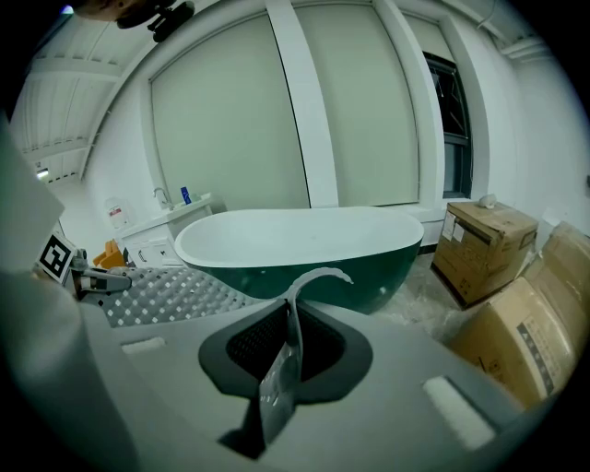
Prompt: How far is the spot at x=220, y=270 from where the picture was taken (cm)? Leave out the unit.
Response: 37.6

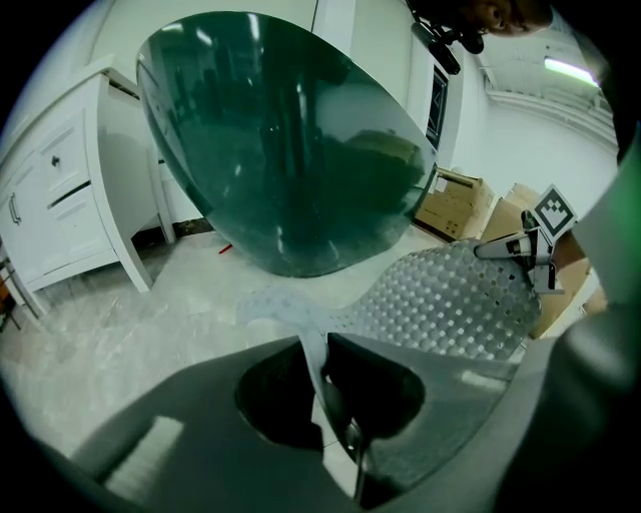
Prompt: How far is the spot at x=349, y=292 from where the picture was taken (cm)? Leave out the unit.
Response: 49.4

